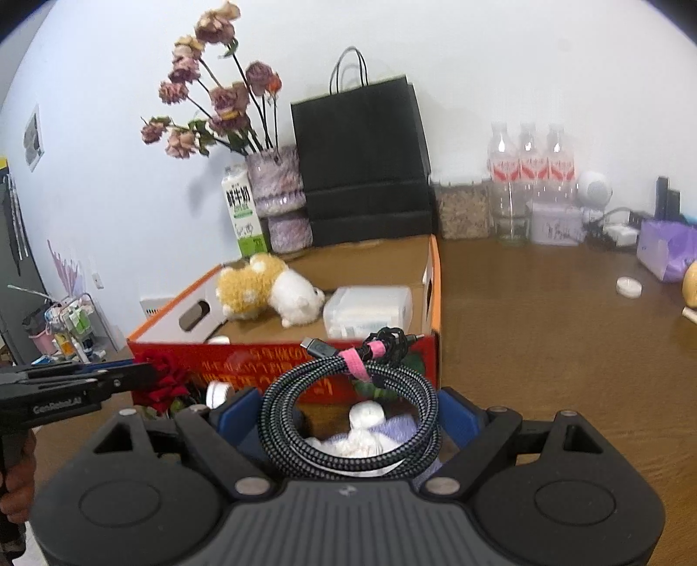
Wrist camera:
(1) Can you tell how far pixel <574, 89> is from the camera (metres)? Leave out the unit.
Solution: 0.425
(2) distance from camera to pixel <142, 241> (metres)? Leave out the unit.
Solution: 1.056
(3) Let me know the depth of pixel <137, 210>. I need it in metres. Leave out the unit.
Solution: 0.987
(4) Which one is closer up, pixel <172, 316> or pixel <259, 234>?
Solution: pixel <172, 316>
